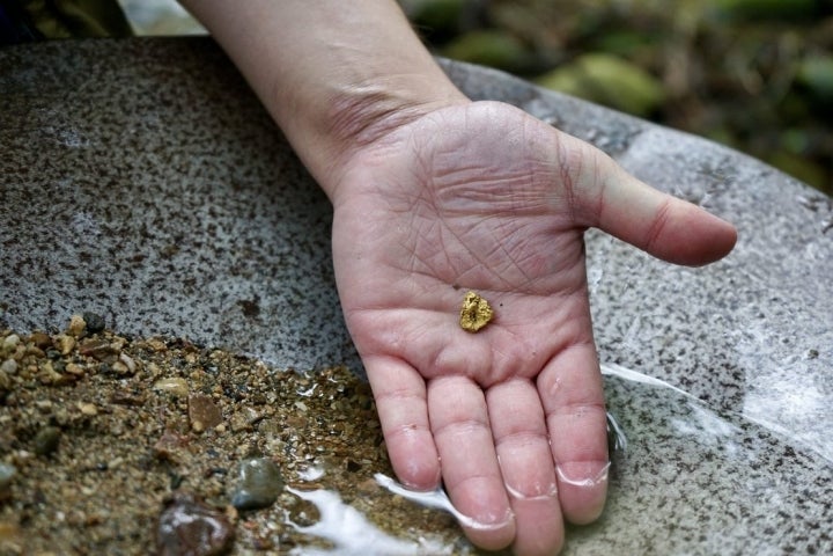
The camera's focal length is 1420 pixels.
Q1. Range to the mossy rock at (607, 83)?
A1. 1.36 meters

